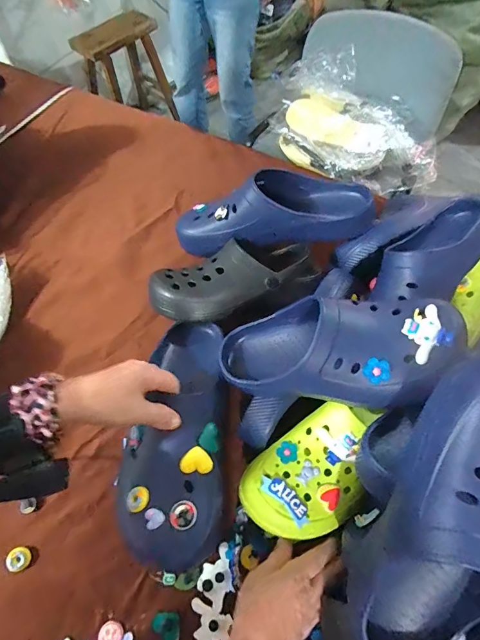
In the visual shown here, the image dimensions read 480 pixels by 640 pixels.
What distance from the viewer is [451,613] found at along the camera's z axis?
30.2cm

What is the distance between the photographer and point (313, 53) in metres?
1.137

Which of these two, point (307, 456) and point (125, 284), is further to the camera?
point (125, 284)

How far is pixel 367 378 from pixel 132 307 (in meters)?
0.388

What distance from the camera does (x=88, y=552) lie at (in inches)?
17.42

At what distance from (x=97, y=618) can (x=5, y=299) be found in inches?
17.85

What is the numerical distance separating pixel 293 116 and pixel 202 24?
48.5 centimetres

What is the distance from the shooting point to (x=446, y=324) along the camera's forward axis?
360 mm

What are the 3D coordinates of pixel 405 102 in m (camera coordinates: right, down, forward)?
(0.488, -0.642, 1.105)

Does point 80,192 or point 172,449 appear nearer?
point 172,449

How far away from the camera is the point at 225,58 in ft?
4.345

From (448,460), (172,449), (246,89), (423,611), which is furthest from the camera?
(246,89)

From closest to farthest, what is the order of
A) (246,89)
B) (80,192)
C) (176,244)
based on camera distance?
(176,244), (80,192), (246,89)

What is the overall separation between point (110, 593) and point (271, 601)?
0.195 m

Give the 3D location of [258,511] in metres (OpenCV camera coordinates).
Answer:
(0.020, 0.211, 0.413)

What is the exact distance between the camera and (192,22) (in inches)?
49.09

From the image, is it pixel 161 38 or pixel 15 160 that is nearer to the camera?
pixel 15 160

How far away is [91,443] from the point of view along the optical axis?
503mm

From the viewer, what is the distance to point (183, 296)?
529 millimetres

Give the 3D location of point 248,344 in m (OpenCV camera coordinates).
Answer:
(0.010, 0.030, 0.456)

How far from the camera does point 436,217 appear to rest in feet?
1.727

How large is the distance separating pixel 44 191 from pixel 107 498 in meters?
0.578
